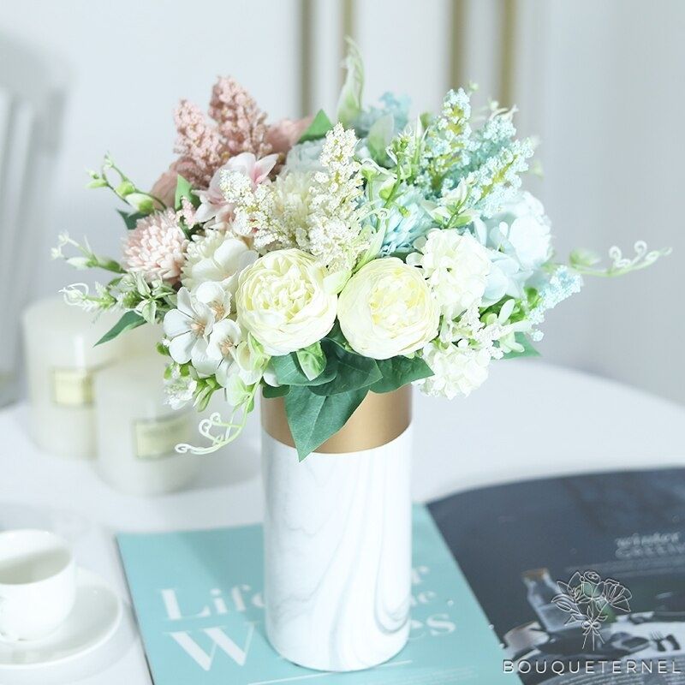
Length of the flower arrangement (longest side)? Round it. ~38 centimetres
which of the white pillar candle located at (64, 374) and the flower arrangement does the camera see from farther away the white pillar candle
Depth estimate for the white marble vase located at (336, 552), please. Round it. ~111 centimetres
